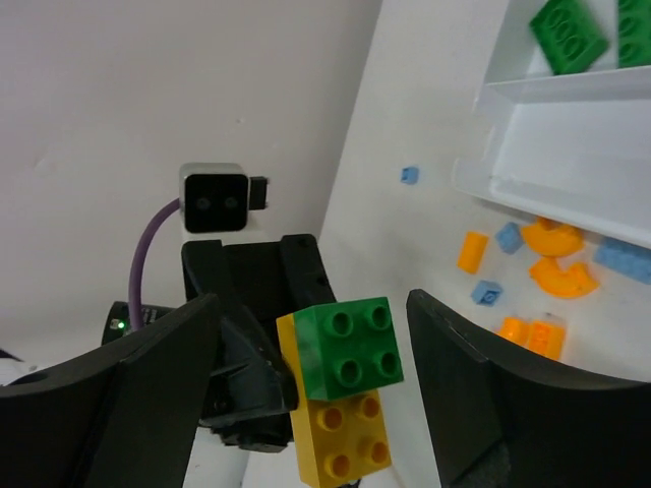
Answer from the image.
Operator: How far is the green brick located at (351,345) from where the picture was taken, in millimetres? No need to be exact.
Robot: 139 millimetres.
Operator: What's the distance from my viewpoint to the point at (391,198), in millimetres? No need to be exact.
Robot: 475 millimetres.
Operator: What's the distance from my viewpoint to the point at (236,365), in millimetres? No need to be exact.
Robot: 187 millimetres.
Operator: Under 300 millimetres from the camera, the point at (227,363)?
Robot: Yes.
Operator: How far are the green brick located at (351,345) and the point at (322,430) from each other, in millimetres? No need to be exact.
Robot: 35 millimetres.
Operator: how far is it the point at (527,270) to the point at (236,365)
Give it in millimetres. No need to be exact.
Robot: 203 millimetres.
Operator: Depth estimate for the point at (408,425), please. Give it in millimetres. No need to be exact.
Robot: 369 millimetres.
